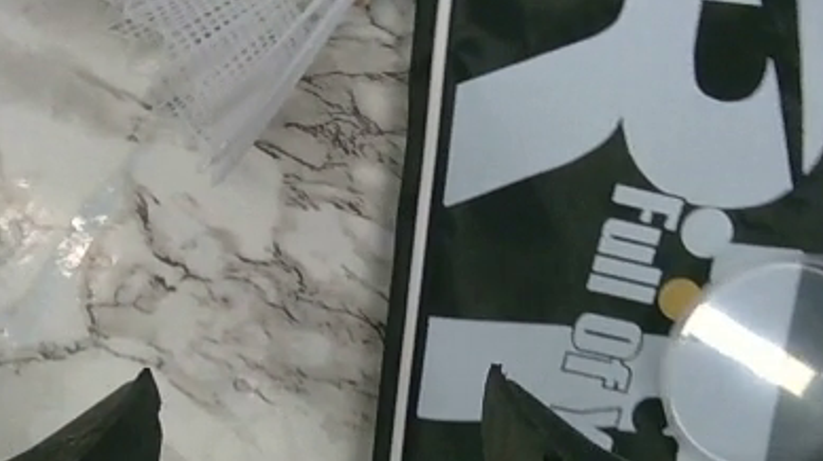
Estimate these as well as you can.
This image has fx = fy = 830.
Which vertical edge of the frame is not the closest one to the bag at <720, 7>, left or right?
left
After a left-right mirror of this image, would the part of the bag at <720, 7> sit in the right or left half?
left
